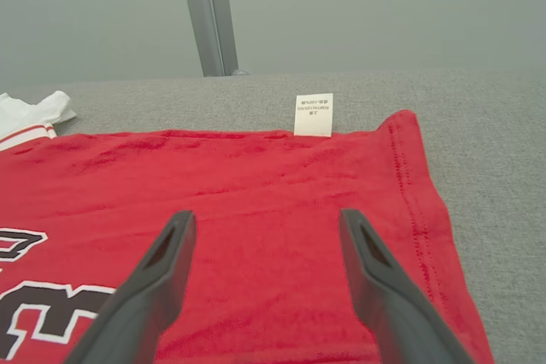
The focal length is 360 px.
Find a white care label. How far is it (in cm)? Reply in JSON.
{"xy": [314, 105], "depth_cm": 25.6}
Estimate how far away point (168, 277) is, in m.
0.082
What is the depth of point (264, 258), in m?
0.185
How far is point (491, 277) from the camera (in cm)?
16.9
